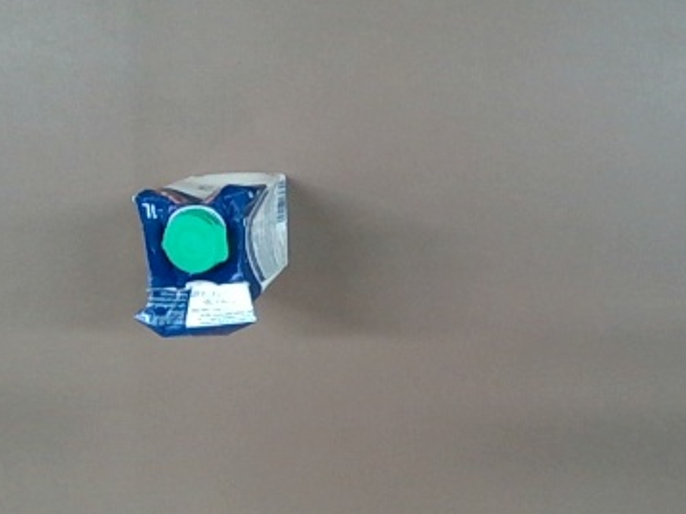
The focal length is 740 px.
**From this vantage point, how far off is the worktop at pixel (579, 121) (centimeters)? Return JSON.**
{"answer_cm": 56.0}

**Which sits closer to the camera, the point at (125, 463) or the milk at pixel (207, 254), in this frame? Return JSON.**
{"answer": "milk at pixel (207, 254)"}

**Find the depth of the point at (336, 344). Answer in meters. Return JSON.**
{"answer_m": 0.584}

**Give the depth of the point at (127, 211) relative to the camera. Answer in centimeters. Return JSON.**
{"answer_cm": 56.8}

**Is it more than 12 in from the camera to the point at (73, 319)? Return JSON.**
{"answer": true}

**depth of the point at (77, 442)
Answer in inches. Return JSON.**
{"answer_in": 23.4}

